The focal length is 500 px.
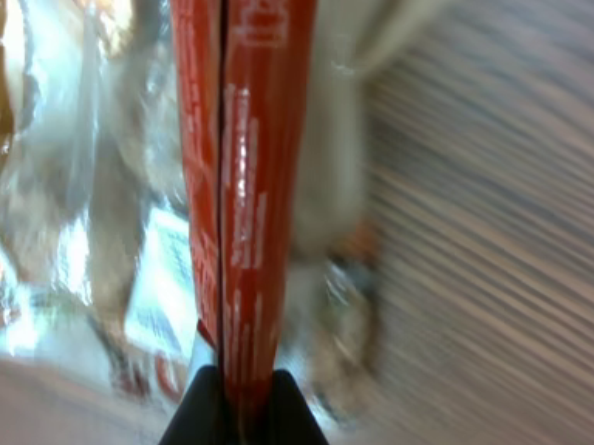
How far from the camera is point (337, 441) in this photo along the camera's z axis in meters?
0.167

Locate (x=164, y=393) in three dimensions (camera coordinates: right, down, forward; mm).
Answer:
(-45, 57, 166)

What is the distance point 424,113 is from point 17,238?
12.5 centimetres

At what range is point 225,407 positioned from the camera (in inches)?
3.16

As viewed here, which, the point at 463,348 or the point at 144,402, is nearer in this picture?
the point at 463,348

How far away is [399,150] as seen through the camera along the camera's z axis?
0.134m

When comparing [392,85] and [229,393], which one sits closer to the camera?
[229,393]

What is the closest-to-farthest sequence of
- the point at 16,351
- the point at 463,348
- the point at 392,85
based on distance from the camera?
the point at 392,85, the point at 463,348, the point at 16,351

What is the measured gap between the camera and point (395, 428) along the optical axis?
0.162 meters

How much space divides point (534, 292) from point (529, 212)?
0.91 inches

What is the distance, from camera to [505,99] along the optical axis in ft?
0.414

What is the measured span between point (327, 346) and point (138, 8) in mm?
109

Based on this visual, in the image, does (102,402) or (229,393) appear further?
(102,402)

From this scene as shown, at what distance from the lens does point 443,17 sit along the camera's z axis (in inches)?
4.79

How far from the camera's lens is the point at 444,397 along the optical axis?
0.156 m

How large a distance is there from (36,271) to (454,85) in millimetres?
133

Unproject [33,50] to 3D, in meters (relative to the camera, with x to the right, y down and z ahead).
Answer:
(-0.074, -0.049, 0.133)

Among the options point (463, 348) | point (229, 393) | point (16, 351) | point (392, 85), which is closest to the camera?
point (229, 393)

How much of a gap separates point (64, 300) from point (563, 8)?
157 millimetres

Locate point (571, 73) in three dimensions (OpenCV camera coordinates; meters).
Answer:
(0.064, -0.035, 0.122)

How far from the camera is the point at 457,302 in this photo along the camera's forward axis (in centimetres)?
14.5

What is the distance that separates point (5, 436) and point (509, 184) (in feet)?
0.670

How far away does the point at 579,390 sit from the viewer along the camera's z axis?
0.489 feet
